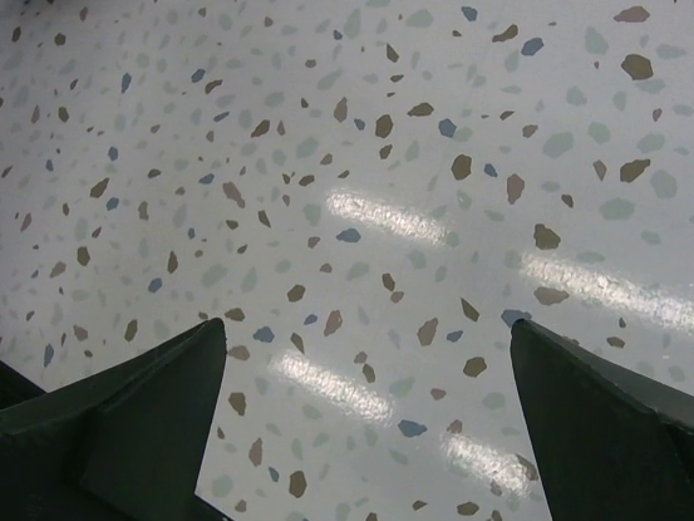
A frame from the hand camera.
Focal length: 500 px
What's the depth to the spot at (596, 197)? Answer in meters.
approx. 0.311 meters
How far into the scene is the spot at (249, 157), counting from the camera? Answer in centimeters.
approx. 42.3 centimeters
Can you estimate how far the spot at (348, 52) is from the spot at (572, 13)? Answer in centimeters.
approx. 17.0 centimeters
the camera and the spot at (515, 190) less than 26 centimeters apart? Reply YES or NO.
NO
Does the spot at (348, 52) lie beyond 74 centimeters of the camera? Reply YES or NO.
NO
